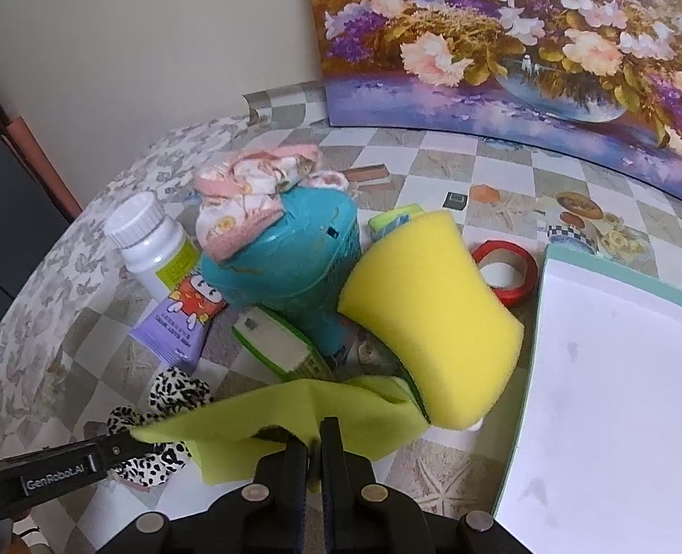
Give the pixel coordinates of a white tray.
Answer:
[634, 389]

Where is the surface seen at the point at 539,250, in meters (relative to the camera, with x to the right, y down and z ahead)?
(0.165, -0.028, 0.249)

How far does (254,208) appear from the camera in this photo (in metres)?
0.169

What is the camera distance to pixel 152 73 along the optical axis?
1.912 ft

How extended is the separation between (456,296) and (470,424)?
0.061 m

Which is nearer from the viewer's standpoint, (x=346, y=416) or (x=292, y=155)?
(x=346, y=416)

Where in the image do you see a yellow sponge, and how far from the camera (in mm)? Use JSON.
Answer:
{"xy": [430, 324], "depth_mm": 132}

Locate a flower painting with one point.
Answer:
(523, 59)

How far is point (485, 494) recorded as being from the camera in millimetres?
146

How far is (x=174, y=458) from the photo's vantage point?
17.4cm

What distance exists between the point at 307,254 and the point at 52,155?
1.526 meters

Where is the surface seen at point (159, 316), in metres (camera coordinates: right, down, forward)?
(-0.142, 0.027, 0.238)

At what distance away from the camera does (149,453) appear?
165mm

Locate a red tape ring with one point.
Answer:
[507,268]

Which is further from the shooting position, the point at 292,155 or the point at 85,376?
the point at 85,376

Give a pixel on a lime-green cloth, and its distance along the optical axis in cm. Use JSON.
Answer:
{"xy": [358, 411], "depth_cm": 13.7}

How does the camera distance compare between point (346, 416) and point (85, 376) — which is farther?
point (85, 376)

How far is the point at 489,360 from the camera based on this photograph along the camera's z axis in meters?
0.136

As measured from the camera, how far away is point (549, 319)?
0.673ft

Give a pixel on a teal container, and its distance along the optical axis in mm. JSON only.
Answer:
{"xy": [297, 262], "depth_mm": 166}

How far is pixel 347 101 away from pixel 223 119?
12.84 inches

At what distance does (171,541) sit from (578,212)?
370 mm

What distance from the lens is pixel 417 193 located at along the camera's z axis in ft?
1.049
